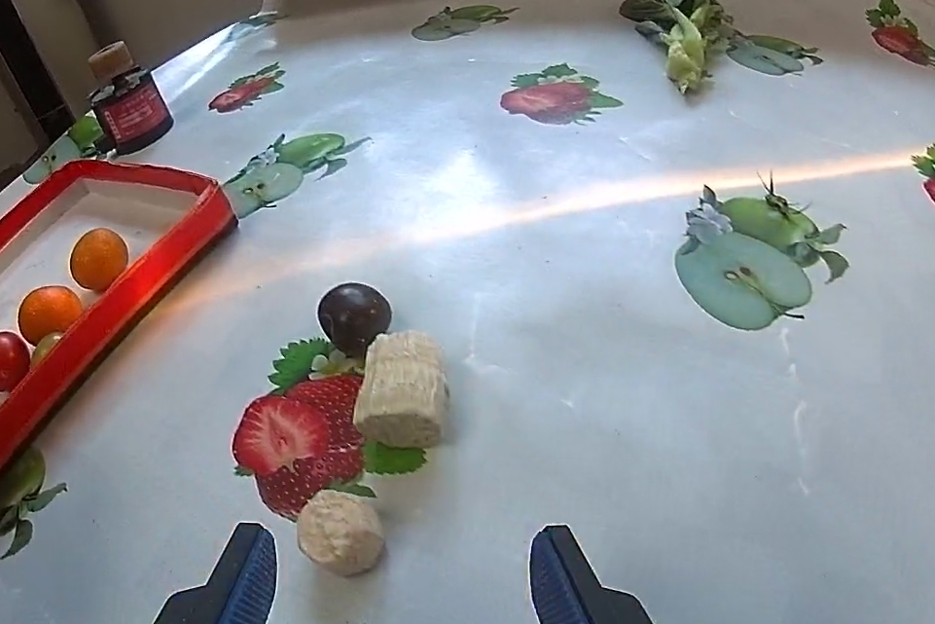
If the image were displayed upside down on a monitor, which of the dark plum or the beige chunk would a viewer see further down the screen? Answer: the dark plum
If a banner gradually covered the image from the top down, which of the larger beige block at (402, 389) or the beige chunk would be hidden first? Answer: the larger beige block
